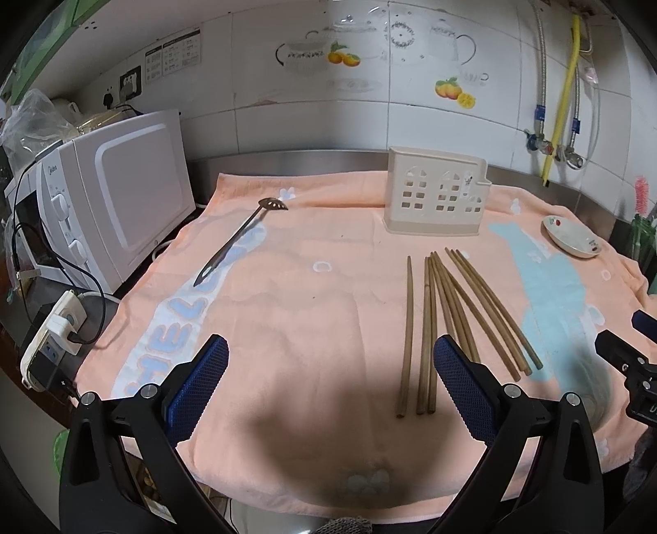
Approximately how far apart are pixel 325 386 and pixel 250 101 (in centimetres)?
53.9

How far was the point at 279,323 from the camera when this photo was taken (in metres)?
0.263

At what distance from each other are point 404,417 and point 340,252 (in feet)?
0.816

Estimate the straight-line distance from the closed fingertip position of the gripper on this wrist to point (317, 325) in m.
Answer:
0.136

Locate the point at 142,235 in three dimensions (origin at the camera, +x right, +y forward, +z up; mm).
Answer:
(-322, 342, 52)

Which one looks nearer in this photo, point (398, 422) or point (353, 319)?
point (398, 422)

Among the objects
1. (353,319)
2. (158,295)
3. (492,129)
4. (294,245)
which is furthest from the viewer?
(492,129)

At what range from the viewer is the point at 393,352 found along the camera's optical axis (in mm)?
234

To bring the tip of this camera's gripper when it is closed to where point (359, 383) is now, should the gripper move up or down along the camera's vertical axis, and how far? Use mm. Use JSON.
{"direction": "down", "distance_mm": 69}

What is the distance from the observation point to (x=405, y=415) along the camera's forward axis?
0.179m

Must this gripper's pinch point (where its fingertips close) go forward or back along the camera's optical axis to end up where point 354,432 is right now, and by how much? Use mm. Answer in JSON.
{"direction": "forward", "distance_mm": 38}

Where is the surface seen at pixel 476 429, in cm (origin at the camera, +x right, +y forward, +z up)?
(4.9, 6.2, -5.5)

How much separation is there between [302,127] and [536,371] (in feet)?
1.876

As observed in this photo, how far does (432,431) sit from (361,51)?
601 millimetres

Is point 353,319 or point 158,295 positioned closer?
point 353,319

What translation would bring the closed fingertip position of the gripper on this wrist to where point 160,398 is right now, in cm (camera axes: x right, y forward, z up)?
(-5.6, -7.0, -0.9)

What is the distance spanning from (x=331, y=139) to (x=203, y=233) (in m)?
0.321

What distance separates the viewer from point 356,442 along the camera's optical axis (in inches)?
6.37

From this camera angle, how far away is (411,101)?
1.397 ft

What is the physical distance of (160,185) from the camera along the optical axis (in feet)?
1.220

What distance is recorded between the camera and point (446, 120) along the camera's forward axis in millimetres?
441

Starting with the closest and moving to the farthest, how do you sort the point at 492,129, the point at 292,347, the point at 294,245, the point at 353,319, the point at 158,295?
the point at 292,347 → the point at 353,319 → the point at 158,295 → the point at 294,245 → the point at 492,129

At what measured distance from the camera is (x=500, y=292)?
11.79 inches

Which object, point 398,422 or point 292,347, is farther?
point 292,347

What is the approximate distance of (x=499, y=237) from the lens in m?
0.430

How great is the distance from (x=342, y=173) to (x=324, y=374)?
0.409 m

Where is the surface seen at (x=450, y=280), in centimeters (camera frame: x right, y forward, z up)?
(16.1, 31.5, -2.0)
